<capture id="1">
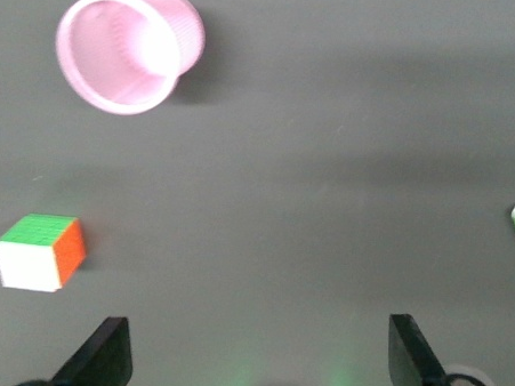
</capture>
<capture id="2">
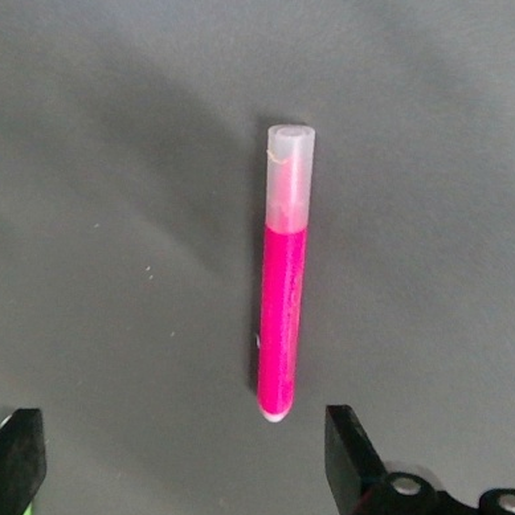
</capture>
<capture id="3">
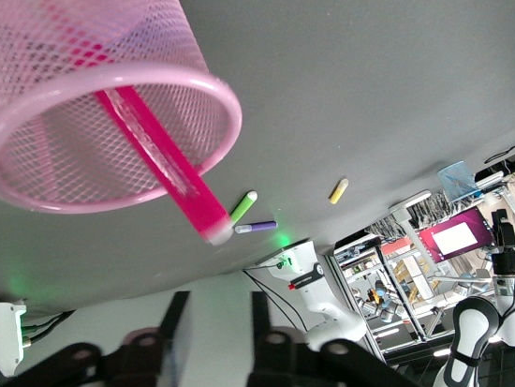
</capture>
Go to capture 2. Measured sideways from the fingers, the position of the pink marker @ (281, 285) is 35 millimetres right.
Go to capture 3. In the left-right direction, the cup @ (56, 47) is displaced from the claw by 42 millimetres left.
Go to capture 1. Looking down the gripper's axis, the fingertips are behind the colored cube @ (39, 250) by 308 millimetres.
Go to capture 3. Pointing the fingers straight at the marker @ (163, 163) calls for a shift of 18 millimetres left and 75 millimetres up.
